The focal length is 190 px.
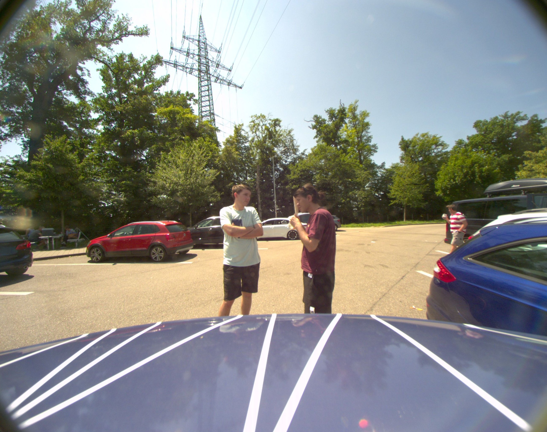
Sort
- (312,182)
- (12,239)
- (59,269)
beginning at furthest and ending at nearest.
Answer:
(312,182)
(59,269)
(12,239)

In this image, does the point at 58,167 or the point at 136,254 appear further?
the point at 58,167

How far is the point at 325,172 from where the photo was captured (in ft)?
95.7

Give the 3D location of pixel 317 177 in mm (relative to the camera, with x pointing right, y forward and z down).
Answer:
(5952, 26624, -5589)

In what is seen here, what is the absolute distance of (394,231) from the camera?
16706 millimetres

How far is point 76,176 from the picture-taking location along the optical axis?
469 inches

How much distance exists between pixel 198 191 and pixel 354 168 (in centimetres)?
2393

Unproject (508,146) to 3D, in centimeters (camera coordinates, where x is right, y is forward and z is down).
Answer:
(5456, 4475, -1671)

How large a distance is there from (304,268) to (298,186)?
80.5 feet

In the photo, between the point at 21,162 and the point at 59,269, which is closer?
the point at 59,269

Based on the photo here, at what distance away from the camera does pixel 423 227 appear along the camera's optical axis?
1976cm

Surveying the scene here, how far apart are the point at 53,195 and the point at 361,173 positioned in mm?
27625

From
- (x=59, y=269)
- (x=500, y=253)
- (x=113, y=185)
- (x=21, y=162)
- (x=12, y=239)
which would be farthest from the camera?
(x=113, y=185)

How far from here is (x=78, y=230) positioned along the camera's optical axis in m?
16.2

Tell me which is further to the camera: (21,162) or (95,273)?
(21,162)

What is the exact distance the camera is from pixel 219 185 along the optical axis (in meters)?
23.5

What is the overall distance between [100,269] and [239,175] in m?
19.7

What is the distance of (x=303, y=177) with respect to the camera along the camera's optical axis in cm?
3308

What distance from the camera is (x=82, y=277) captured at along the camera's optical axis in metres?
5.86

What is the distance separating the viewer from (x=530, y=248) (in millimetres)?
1421

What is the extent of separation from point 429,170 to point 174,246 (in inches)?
1742

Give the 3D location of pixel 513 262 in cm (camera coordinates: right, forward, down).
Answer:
(171, 137, 32)

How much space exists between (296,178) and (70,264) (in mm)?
22847
